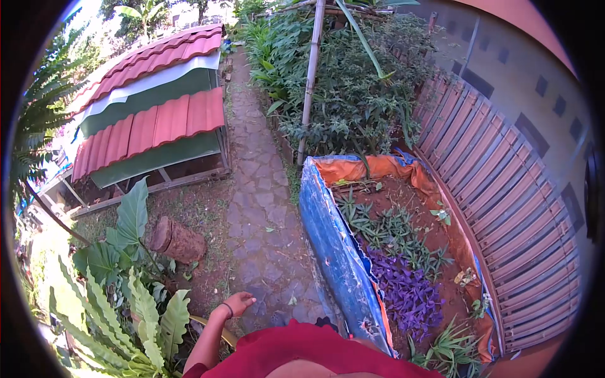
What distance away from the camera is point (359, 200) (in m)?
1.707

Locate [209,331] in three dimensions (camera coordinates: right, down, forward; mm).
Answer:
(-244, 348, 354)

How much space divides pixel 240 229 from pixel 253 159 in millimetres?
1044

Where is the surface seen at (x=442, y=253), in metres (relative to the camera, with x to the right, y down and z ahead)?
(1.242, 0.532, 1.368)

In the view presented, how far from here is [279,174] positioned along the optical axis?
2241 mm

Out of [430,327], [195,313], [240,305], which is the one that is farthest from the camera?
[195,313]

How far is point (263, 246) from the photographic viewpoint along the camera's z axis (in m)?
1.667

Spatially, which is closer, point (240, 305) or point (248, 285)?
point (240, 305)

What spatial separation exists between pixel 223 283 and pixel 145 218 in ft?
2.938

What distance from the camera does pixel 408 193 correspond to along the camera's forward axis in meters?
1.969

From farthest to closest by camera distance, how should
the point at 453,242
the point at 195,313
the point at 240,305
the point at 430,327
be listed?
the point at 453,242 > the point at 195,313 > the point at 430,327 > the point at 240,305

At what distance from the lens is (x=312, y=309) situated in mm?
1404

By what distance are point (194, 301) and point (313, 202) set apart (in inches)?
52.89

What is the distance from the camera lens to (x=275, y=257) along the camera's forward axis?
162.3 centimetres

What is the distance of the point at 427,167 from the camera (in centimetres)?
182.5

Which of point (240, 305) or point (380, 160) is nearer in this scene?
point (240, 305)

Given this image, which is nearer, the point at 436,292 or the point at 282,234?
the point at 436,292

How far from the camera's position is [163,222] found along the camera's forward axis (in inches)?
43.99

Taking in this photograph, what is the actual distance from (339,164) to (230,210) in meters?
1.153

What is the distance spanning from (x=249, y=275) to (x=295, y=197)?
919 mm

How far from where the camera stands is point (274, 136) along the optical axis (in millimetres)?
2784

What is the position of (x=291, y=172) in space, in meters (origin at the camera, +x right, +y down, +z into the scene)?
(-0.157, -0.243, 2.183)

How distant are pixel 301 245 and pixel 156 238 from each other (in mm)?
1230
